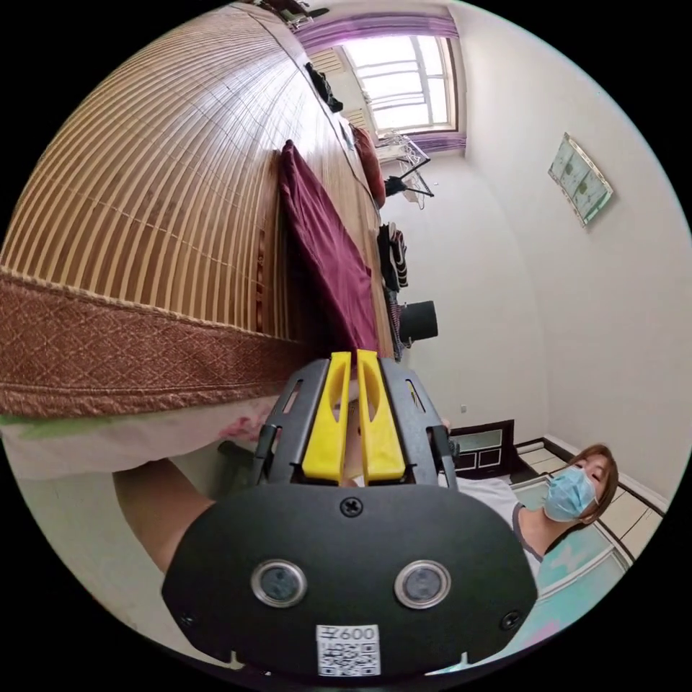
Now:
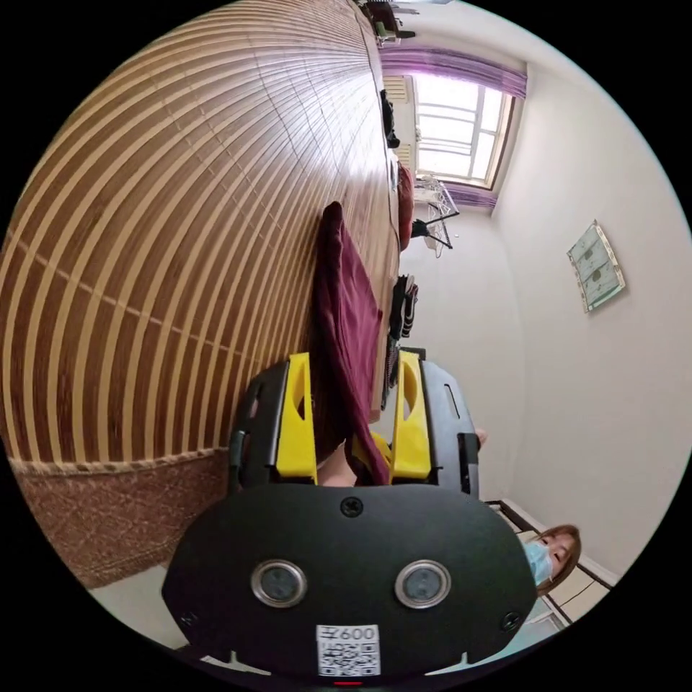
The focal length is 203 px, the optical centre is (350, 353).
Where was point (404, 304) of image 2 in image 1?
[391, 251]
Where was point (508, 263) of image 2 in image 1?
[494, 198]
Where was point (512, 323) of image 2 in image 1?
[513, 256]
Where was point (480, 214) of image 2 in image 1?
[453, 156]
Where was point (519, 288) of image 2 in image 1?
[511, 220]
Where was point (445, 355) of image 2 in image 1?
[451, 304]
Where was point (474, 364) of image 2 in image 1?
[485, 305]
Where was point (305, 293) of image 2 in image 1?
[253, 218]
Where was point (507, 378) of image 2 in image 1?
[520, 313]
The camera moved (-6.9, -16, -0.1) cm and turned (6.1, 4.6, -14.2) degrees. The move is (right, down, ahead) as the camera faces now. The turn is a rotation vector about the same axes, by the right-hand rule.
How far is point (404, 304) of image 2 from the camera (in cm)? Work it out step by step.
Match in image 1: (391, 251)
Lens distortion: too large to triangulate
Depth ≈ 166.1 cm
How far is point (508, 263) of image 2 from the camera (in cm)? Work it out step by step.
Match in image 1: (494, 198)
Lens distortion: too large to triangulate
Depth ≈ 429.7 cm
